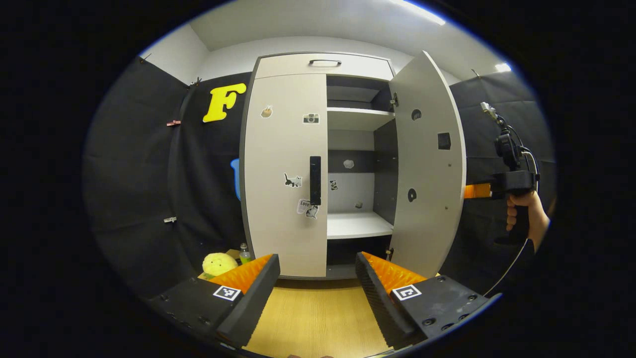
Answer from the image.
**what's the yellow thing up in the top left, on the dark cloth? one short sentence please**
it's a big yellow letter f.

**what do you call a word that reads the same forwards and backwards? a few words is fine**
a palindrome

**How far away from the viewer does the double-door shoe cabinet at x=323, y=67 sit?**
The double-door shoe cabinet at x=323, y=67 sits about 39.7 cm away.

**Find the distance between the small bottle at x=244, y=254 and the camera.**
Estimated at 58.2 cm.

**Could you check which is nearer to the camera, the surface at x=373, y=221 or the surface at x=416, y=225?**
The surface at x=416, y=225, I think.

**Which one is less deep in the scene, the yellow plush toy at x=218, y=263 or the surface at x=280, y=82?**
The surface at x=280, y=82 is the nearer one.

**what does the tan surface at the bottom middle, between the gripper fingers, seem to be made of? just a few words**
wood, or something wood-look

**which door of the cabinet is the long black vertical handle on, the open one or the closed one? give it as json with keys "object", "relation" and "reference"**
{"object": "long black vertical handle", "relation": "on", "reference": "closed left door"}

